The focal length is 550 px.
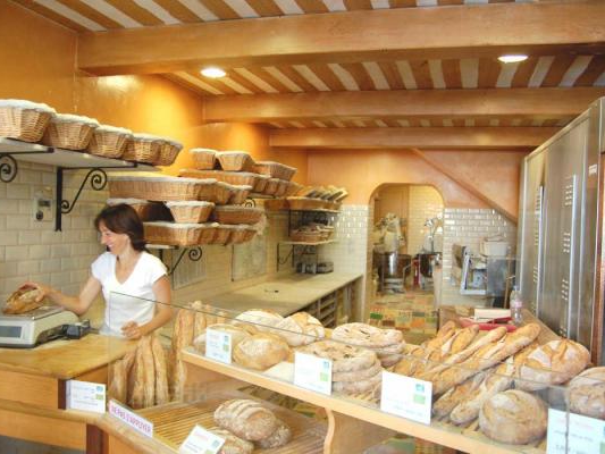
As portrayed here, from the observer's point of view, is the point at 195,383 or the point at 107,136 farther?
the point at 107,136

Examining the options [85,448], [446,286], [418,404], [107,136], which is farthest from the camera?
[446,286]

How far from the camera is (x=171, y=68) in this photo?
346 cm

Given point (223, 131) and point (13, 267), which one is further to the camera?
point (223, 131)

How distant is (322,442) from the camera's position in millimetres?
1712

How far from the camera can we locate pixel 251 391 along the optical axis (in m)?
1.97

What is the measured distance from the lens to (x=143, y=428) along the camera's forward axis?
1.79 m

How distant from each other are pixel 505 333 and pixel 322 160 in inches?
284

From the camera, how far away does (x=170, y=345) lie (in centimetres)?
196

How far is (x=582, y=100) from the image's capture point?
465cm

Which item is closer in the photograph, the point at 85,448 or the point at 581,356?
the point at 581,356

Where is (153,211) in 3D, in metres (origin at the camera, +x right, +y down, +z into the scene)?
(-0.99, -0.10, 3.65)

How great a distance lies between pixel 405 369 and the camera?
1.39 meters

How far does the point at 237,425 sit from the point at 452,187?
711 centimetres

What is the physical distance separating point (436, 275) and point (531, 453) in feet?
26.7

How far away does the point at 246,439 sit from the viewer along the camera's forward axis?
1.63m

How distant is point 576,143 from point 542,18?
2.60 ft

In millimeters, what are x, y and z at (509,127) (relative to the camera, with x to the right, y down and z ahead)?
(2431, -1169, 6528)

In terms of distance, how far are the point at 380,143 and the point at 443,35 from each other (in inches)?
157

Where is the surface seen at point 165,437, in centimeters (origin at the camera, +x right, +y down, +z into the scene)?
(-43, 66, 172)

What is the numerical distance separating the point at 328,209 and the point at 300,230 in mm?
618

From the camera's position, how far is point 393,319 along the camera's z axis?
9482 mm

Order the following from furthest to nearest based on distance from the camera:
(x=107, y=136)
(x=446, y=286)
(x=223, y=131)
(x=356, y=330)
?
(x=446, y=286), (x=223, y=131), (x=107, y=136), (x=356, y=330)
